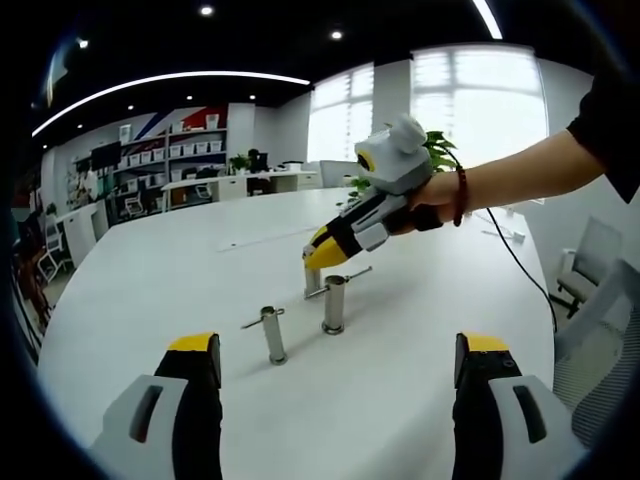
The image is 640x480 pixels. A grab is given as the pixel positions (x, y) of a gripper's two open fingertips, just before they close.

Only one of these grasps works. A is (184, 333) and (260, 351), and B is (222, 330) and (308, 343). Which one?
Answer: B

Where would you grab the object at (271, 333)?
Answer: [[264, 350], [280, 325]]

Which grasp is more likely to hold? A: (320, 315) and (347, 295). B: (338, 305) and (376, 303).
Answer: A

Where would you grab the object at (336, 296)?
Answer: [[314, 303], [353, 305]]

